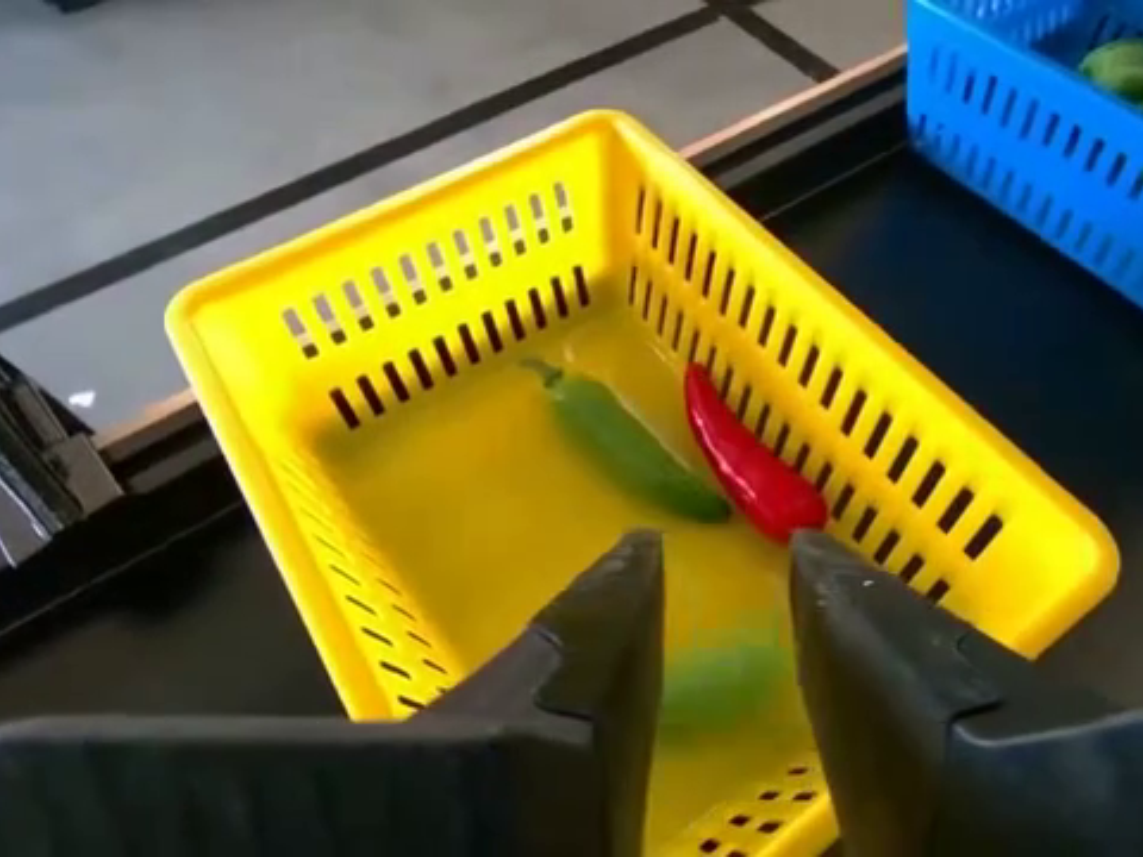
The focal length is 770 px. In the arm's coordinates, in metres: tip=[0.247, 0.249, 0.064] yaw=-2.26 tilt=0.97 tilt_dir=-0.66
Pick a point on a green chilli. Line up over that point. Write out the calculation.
Green chilli: pixel (617, 446)
Spot straight below the gripper: (728, 697)
Error right in the picture: about -0.025 m
Error up in the picture: about 0.061 m
Picture right, in the arm's axes = (cos(yaw), sin(yaw)) = (cos(-2.26), sin(-2.26)) = (-0.636, -0.772)
Picture up, in the arm's axes = (-sin(yaw), cos(yaw)) = (0.772, -0.636)
Move = error right * picture right + error up * picture up = -0.025 * (-0.636, -0.772) + 0.061 * (0.772, -0.636) = (0.063, -0.019) m
New position = tip + move = (0.247, 0.249) + (0.063, -0.019) = (0.310, 0.230) m
Distance to move = sqrt(0.063^2 + (-0.019)^2) = 0.066 m
Lined up already (within 0.02 m)? 0.066 >= 0.02, so no
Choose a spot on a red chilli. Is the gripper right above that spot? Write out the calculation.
Red chilli: pixel (748, 465)
Spot straight below the gripper: (728, 697)
Error right in the picture: about 0.006 m
Error up in the picture: about 0.052 m
Picture right, in the arm's axes = (cos(yaw), sin(yaw)) = (cos(-2.26), sin(-2.26)) = (-0.636, -0.772)
Picture up, in the arm's axes = (-sin(yaw), cos(yaw)) = (0.772, -0.636)
Move = error right * picture right + error up * picture up = 0.006 * (-0.636, -0.772) + 0.052 * (0.772, -0.636) = (0.036, -0.038) m
New position = tip + move = (0.247, 0.249) + (0.036, -0.038) = (0.283, 0.211) m
Distance to move = sqrt(0.036^2 + (-0.038)^2) = 0.052 m
Lined up (within 0.02 m)? 0.052 >= 0.02, so no
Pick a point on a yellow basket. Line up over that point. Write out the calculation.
Yellow basket: pixel (472, 286)
Spot straight below the gripper: (728, 697)
Error right in the picture: about -0.061 m
Error up in the picture: about 0.096 m
Picture right, in the arm's axes = (cos(yaw), sin(yaw)) = (cos(-2.26), sin(-2.26)) = (-0.636, -0.772)
Picture up, in the arm's axes = (-sin(yaw), cos(yaw)) = (0.772, -0.636)
Move = error right * picture right + error up * picture up = -0.061 * (-0.636, -0.772) + 0.096 * (0.772, -0.636) = (0.113, -0.014) m
New position = tip + move = (0.247, 0.249) + (0.113, -0.014) = (0.360, 0.235) m
Distance to move = sqrt(0.113^2 + (-0.014)^2) = 0.114 m
Lined up already (within 0.02 m)? 0.114 >= 0.02, so no
